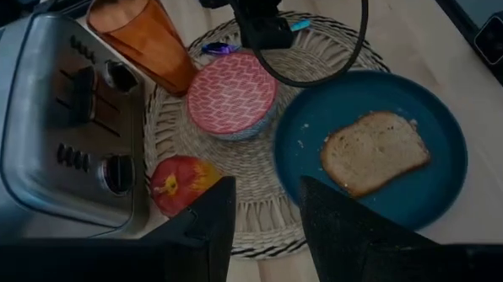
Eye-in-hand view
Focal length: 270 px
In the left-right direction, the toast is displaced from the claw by fourteen centimetres to the right.
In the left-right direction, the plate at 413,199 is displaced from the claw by seventeen centimetres to the right.
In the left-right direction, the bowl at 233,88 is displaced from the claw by three centimetres to the left.
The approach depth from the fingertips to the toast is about twenty centimetres.
